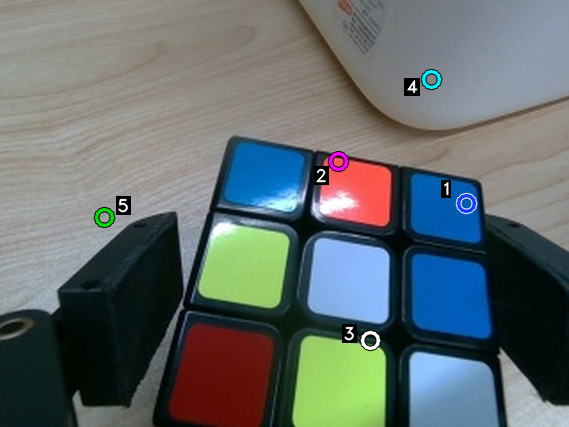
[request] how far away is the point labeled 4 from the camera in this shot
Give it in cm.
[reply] 13 centimetres
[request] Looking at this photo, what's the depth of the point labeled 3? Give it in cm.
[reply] 6 centimetres
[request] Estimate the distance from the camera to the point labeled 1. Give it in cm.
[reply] 7 centimetres
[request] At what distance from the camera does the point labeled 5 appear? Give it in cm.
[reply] 13 centimetres
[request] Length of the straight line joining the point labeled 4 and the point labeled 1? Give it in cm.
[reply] 7 centimetres
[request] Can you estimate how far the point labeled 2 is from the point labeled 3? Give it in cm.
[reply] 3 centimetres
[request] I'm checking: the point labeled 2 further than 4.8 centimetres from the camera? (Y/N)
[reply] Y
